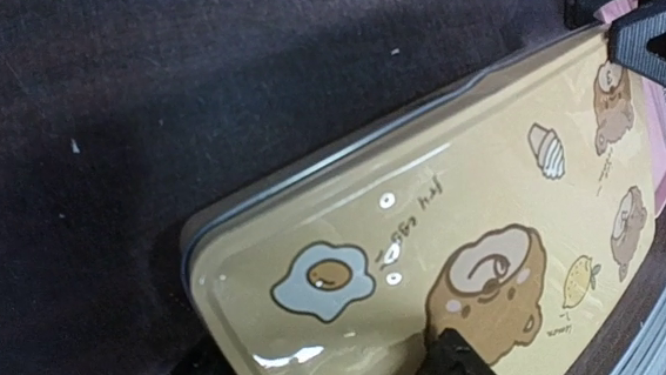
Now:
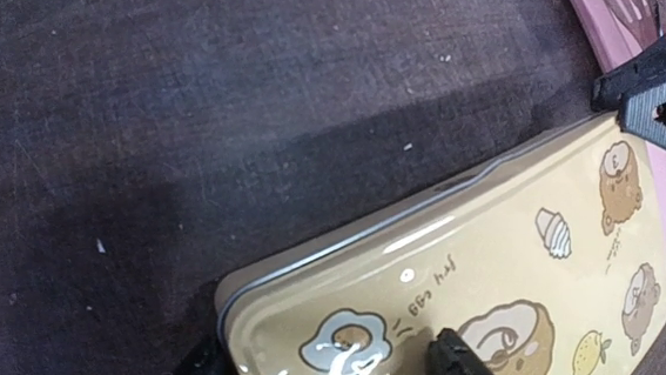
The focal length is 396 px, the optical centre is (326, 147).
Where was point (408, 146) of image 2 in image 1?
[395, 51]
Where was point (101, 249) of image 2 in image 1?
[75, 149]
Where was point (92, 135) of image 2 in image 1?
[70, 30]
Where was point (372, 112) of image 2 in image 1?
[360, 14]
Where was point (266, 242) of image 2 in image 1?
[250, 140]
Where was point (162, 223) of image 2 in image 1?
[141, 119]
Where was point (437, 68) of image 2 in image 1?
out of view
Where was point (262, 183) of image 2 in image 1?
[247, 78]
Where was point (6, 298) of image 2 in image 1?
out of view
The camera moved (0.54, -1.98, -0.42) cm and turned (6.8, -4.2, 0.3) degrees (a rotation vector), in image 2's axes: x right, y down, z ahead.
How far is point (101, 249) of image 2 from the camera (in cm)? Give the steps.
In image 1: (75, 149)
Lens distortion: too large to triangulate
Estimated depth ~ 11.3 cm
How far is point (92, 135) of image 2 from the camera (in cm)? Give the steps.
In image 1: (70, 30)
Lens distortion: too large to triangulate
Estimated depth ~ 11.8 cm
